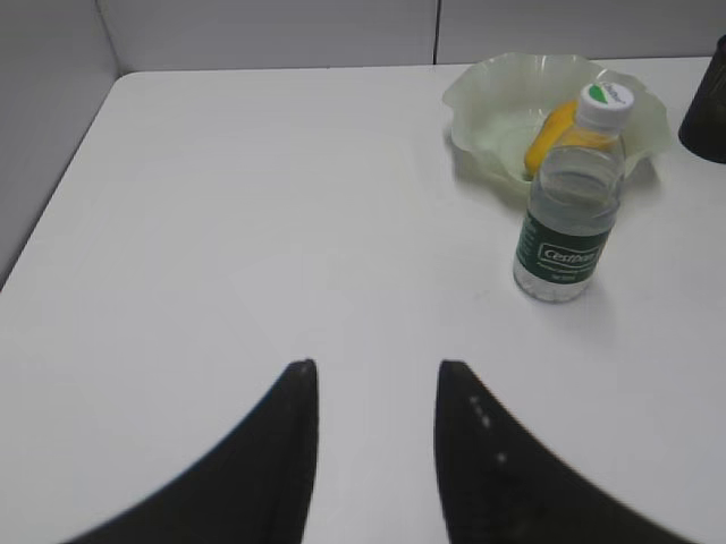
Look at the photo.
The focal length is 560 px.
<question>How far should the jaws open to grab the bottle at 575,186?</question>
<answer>2.2 inches.</answer>
